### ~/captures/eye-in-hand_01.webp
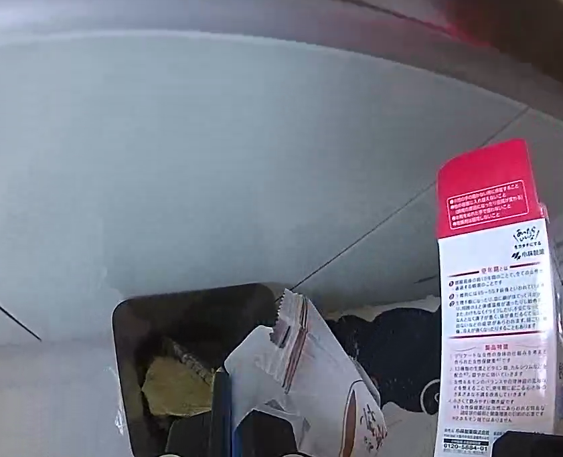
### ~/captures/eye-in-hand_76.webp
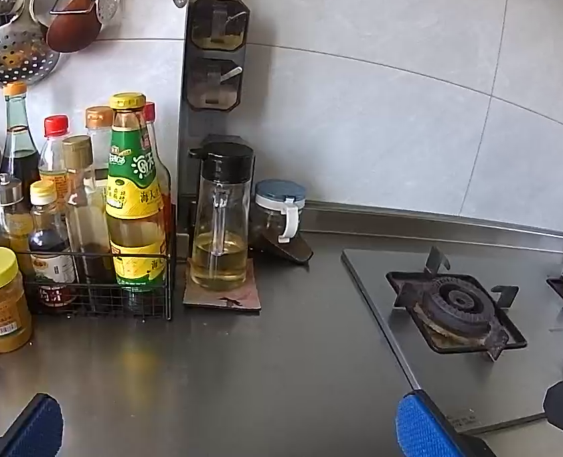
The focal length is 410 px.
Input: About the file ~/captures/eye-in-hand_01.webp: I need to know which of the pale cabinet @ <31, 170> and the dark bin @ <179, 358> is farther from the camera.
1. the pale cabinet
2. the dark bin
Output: 2
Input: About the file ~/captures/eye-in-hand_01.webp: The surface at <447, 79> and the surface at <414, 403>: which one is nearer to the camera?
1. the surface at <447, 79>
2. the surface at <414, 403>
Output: 1
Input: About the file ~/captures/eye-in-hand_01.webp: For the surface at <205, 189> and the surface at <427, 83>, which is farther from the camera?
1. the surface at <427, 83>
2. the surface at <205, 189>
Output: 2
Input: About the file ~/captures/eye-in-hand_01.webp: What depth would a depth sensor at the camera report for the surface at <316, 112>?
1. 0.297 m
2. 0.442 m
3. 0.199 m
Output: 3
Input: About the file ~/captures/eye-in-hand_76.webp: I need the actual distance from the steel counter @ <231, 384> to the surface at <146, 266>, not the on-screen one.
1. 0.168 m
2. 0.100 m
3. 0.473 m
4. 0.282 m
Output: 1
